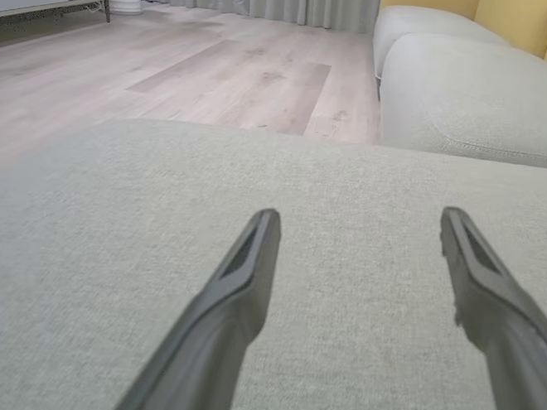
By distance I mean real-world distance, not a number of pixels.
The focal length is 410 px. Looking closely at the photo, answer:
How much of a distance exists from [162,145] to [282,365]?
0.944 ft

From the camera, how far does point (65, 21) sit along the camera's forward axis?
2692mm

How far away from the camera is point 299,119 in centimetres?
153.0

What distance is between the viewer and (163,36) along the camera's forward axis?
8.477 ft

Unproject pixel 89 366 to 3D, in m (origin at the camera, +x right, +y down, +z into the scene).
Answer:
(-0.086, 0.077, 0.214)

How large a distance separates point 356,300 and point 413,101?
672 millimetres

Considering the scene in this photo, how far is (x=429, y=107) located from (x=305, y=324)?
24.28 inches

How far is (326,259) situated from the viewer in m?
0.27

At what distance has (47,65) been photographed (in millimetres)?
1896

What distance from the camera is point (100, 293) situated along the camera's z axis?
25.2cm

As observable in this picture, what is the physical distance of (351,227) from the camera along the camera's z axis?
29.9 cm

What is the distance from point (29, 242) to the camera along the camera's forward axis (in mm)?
296

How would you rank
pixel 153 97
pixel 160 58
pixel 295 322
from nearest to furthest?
1. pixel 295 322
2. pixel 153 97
3. pixel 160 58

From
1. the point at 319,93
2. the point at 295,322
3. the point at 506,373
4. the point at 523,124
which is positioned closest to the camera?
the point at 506,373

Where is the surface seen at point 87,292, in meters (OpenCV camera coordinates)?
(-0.103, 0.049, 0.254)

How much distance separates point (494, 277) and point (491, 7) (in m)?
2.60

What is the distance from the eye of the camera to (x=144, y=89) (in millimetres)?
1701

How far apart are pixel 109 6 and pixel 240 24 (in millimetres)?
890

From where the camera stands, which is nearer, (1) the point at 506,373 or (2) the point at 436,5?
(1) the point at 506,373

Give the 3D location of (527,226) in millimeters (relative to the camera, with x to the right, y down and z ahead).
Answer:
(205, 19, 297)

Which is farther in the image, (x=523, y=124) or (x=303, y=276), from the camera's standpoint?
(x=523, y=124)

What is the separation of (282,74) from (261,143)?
1700 mm

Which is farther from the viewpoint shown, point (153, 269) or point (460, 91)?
point (460, 91)
